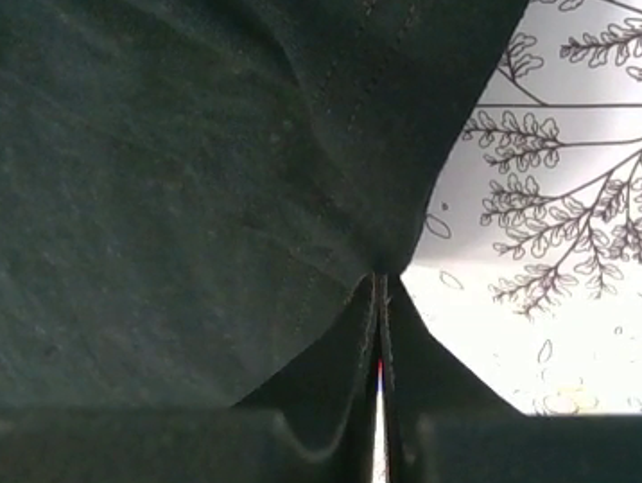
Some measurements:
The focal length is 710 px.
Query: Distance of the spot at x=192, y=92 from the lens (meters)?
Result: The camera is 0.142 m from the spot at x=192, y=92.
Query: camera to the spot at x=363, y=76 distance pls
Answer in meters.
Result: 0.123 m from the camera.
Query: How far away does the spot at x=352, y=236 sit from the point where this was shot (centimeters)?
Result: The camera is 15.0 cm from the spot at x=352, y=236.
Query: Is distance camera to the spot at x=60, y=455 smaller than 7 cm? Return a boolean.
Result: True
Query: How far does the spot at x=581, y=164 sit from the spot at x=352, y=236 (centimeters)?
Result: It's about 5.0 cm.
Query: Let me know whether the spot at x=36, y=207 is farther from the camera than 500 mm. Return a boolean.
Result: False
